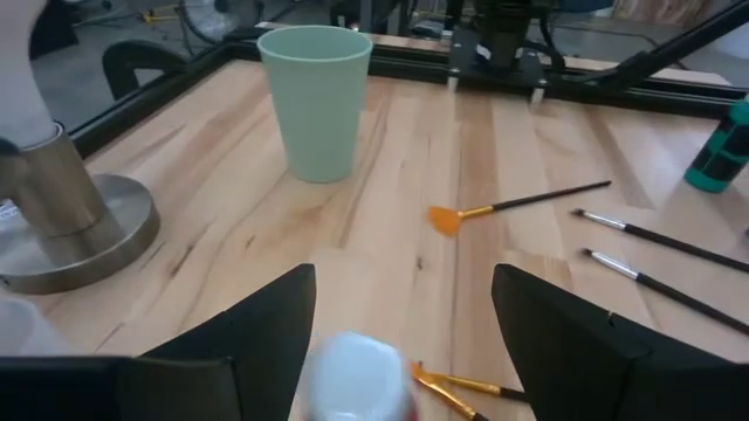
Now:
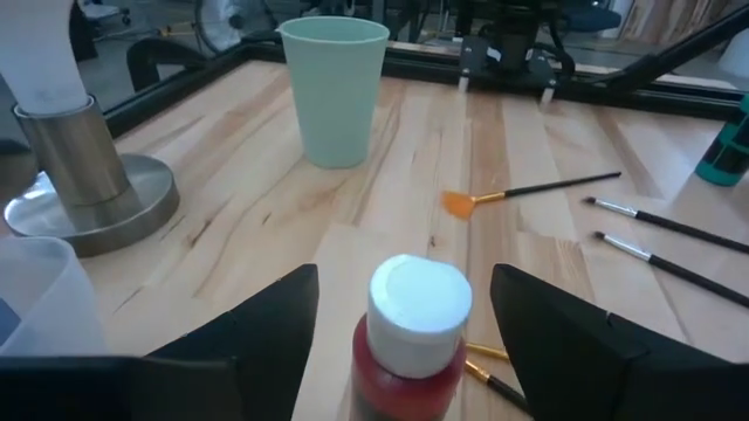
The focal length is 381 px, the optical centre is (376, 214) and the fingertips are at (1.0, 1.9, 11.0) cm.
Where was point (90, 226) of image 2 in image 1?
[68, 259]
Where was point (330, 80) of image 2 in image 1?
[312, 98]
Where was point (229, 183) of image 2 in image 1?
[211, 202]
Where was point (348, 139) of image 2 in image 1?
[332, 154]
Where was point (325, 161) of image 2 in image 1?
[310, 176]
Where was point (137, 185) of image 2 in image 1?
[115, 209]
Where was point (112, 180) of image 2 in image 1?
[88, 208]
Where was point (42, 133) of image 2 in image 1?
[10, 167]
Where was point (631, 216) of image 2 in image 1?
[619, 230]
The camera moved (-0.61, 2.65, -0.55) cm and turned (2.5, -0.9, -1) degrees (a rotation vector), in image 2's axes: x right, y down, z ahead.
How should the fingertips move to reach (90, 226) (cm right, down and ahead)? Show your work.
Same point in image 1: (68, 259)
Lens distortion: small
Corrected for the turn = (68, 259) rotated by (-2.5, 0.9, 1) degrees = (75, 270)
Disparity in y = 270 - 226 = 44 px
Pixels from centre = 270 - 214 = 56 px
Depth = (focal length × move down - pixels from centre × move ahead) / disparity = (381 × 2.65 - 56 × (-0.55)) / 44 = (1009.65 - (-30.8)) / 44 = 1040.45 / 44 = 23.6 cm
Right of the camera ≈ -18.0 cm
Down from the camera ≈ 0.8 cm
From the fingertips = (right, down, depth) - fingertips = (-18.0, 0.8, 23.6) - (1.0, 1.9, 11.0) = (-19.0, -1.1, 12.6) cm
Between the fingers? no
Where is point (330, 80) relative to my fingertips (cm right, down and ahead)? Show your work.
Same point in image 1: (312, 98)
Lens distortion: small
Corrected for the turn = (312, 98) rotated by (-2.5, 0.9, 1) degrees = (321, 115)
Disparity in y = 115 - 80 = 35 px
Pixels from centre = 115 - 214 = -99 px
Depth = (focal length × move down - pixels from centre × move ahead) / disparity = (381 × 2.65 - (-99) × (-0.55)) / 35 = (1009.65 - 54.45) / 35 = 955.2 / 35 = 27.3 cm
Right of the camera = (x - centre x) × depth / focal length = (330 - 376) × 27.3 / 381 = -3.3 cm
Down from the camera = (y - centre y) × depth / focal length = (80 - 214) × 27.3 / 381 = -9.6 cm
From the fingertips = (right, down, depth) - fingertips = (-3.3, -9.6, 27.3) - (1.0, 1.9, 11.0) = (-4.3, -11.5, 16.3) cm
Between the fingers? no
